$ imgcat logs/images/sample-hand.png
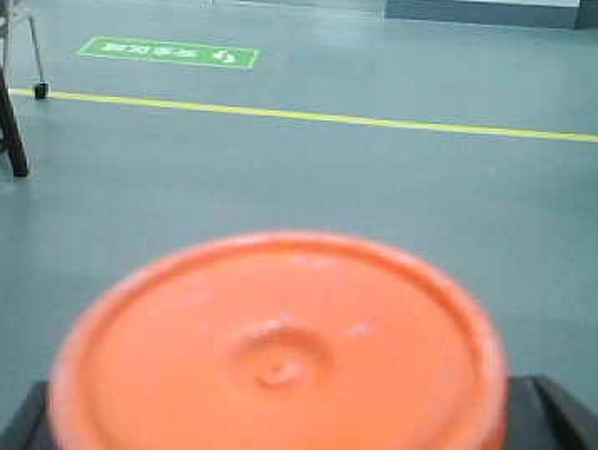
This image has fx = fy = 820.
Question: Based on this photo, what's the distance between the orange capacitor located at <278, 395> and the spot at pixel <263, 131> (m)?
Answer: 2.84 m

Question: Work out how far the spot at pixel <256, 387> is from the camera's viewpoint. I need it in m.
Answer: The depth is 0.08 m.

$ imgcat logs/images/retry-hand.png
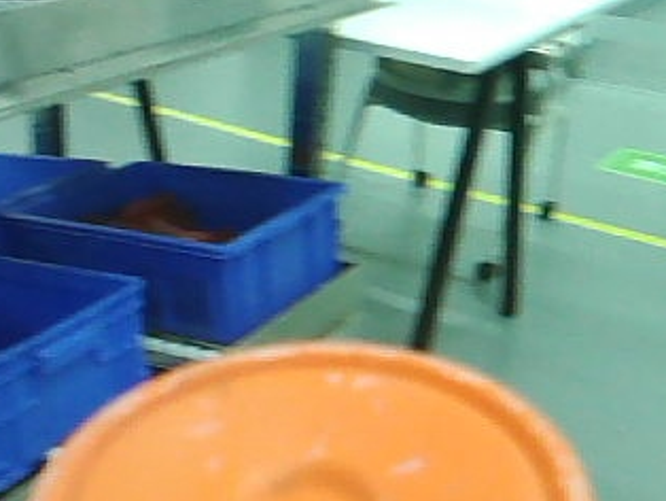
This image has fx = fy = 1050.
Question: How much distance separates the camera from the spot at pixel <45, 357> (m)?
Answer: Depth: 1.17 m.

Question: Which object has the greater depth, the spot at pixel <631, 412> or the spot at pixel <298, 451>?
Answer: That's the spot at pixel <631, 412>.

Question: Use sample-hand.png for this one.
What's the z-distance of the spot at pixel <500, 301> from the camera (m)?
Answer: I'd say 2.03 m.

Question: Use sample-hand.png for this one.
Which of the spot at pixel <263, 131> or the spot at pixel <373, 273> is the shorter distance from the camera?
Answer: That's the spot at pixel <373, 273>.

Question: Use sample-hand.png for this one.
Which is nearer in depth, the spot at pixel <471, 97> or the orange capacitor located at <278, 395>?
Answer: Going with the orange capacitor located at <278, 395>.

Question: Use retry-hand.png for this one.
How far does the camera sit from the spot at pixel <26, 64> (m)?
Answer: The depth is 0.97 m.

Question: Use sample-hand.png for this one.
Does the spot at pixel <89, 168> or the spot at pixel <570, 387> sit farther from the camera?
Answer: The spot at pixel <89, 168>, by depth.

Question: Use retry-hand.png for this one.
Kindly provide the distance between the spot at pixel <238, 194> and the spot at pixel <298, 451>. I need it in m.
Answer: Somewhere around 1.65 m.

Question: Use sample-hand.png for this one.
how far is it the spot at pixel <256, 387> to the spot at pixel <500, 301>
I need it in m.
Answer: 2.02 m

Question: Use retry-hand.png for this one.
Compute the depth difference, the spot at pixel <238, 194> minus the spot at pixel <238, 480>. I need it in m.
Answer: The gap is 1.64 m.

